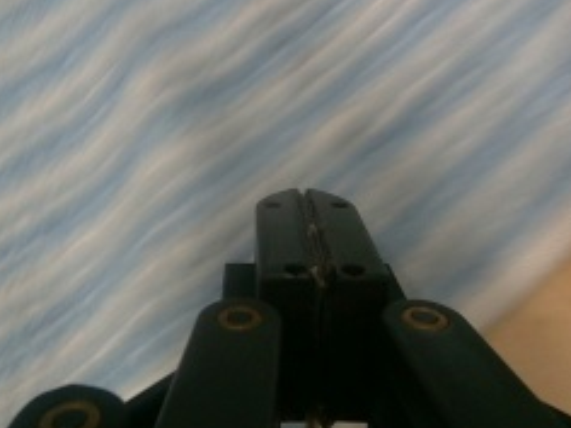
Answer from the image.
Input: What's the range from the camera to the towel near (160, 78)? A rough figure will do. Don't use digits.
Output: Fourteen centimetres.
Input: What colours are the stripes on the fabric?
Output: Blue and off-white.
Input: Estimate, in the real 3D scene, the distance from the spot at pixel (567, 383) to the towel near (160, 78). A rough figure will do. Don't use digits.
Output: Twelve centimetres.
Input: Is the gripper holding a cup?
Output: No, there is no cup in the gripper.
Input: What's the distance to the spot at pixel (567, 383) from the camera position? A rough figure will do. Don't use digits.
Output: Twelve centimetres.
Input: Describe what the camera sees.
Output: A dark gripper with its two fingers closed together points into the view from the bottom. Behind it is a blurry, soft-looking striped fabric that fills most of the picture. A patch of plain tan surface shows at the lower right.
